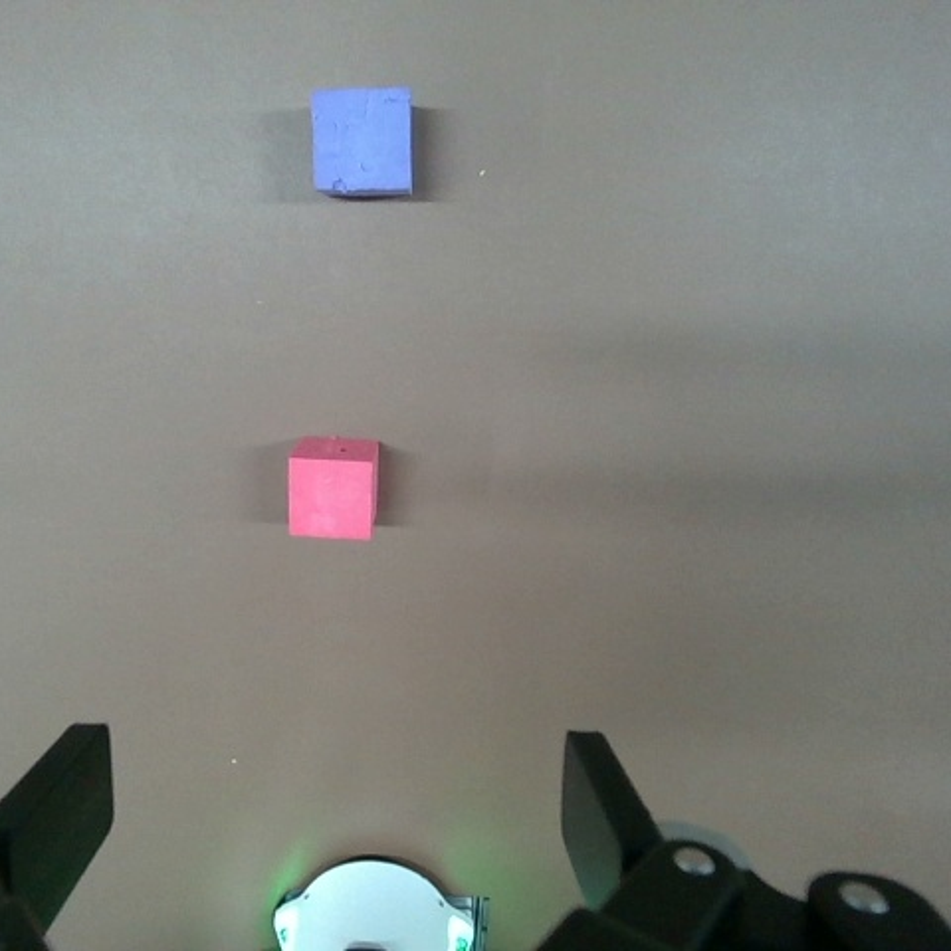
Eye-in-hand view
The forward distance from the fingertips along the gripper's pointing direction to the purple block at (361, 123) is 332 mm.
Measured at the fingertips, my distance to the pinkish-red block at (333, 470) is 385 mm.
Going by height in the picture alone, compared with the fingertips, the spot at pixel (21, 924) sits lower.
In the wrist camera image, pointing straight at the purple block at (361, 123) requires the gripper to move up.
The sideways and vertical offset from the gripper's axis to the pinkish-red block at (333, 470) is 27 mm to the left and 38 mm up.
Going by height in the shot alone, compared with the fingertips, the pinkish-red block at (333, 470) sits higher.
